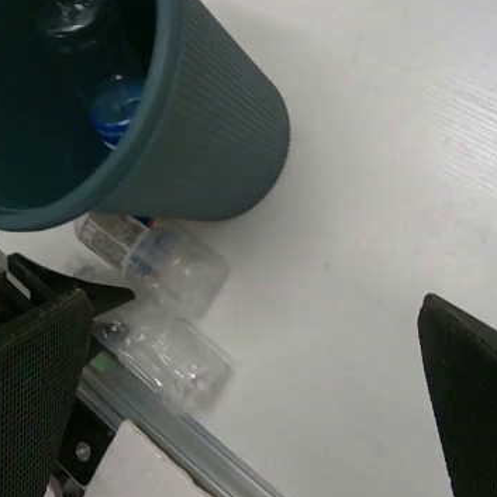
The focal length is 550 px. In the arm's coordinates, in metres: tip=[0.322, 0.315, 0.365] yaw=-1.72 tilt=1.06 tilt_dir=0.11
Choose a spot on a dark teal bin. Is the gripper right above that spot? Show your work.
Dark teal bin: at (9, 148)
Going straight down, the gripper lands at: (442, 306)
Gap right in the image ≈ -0.305 m
Gap up in the image ≈ 0.121 m
Image right, in the arm's axes = (cos(yaw), sin(yaw)) = (cos(-1.72), sin(-1.72)) = (-0.149, -0.989)
Image up, in the arm's axes = (-sin(yaw), cos(yaw)) = (0.989, -0.149)
Move = gap right × image right + gap up × image up = -0.305 × (-0.149, -0.989) + 0.121 × (0.989, -0.149) = (0.165, 0.284) m
New position = tip + move = (0.322, 0.315) + (0.165, 0.284) = (0.487, 0.599) m
Length of the move = √(0.165² + 0.284²) = 0.328 m
Lined up (within 0.02 m)? 0.328 ≥ 0.02, so no
